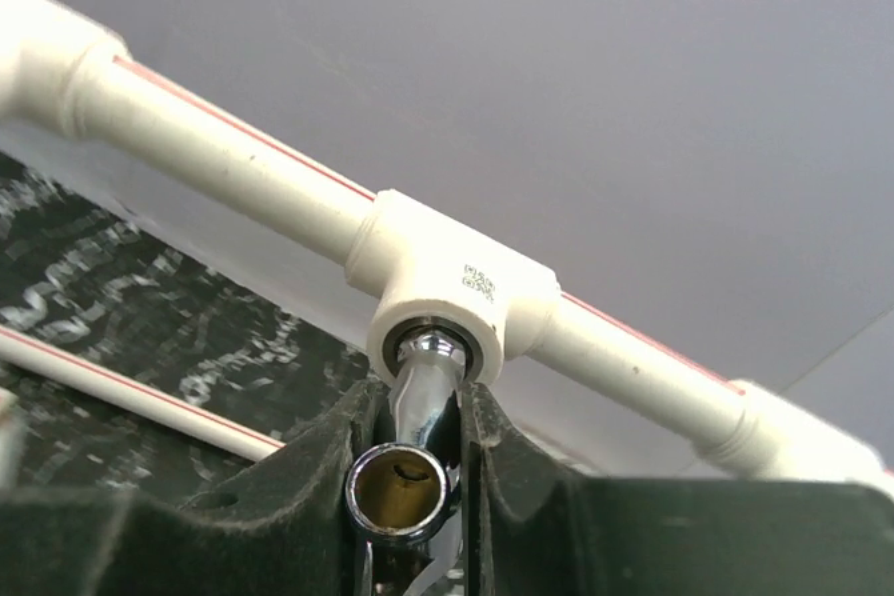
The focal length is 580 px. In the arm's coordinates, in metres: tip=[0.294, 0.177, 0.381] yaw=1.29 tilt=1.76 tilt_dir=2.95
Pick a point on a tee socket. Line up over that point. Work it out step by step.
Tee socket: pixel (455, 300)
Where the gripper would land: (417, 394)
Error right in the picture ~ 0.001 m
Error up in the picture ~ 0.015 m
Picture right, in the arm's axes = (cos(yaw), sin(yaw)) = (cos(1.29), sin(1.29)) = (0.277, 0.961)
Picture up, in the arm's axes = (-sin(yaw), cos(yaw)) = (-0.961, 0.277)
Move = error right * picture right + error up * picture up = 0.001 * (0.277, 0.961) + 0.015 * (-0.961, 0.277) = (-0.014, 0.005) m
New position = tip + move = (0.294, 0.177) + (-0.014, 0.005) = (0.280, 0.182) m
Distance to move = sqrt((-0.014)**2 + 0.005**2) = 0.015 m
Lined up before the move (within 0.02 m)? 0.015 < 0.02, so yes
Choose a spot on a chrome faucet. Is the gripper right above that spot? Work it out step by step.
Chrome faucet: pixel (404, 486)
Where the gripper would land: (417, 394)
Error right in the picture ~ -0.006 m
Error up in the picture ~ -0.037 m
Picture right, in the arm's axes = (cos(yaw), sin(yaw)) = (cos(1.29), sin(1.29)) = (0.277, 0.961)
Picture up, in the arm's axes = (-sin(yaw), cos(yaw)) = (-0.961, 0.277)
Move = error right * picture right + error up * picture up = -0.006 * (0.277, 0.961) + (-0.037) * (-0.961, 0.277) = (0.034, -0.016) m
New position = tip + move = (0.294, 0.177) + (0.034, -0.016) = (0.328, 0.161) m
Distance to move = sqrt(0.034**2 + (-0.016)**2) = 0.038 m
Lined up (within 0.02 m)? 0.038 >= 0.02, so no
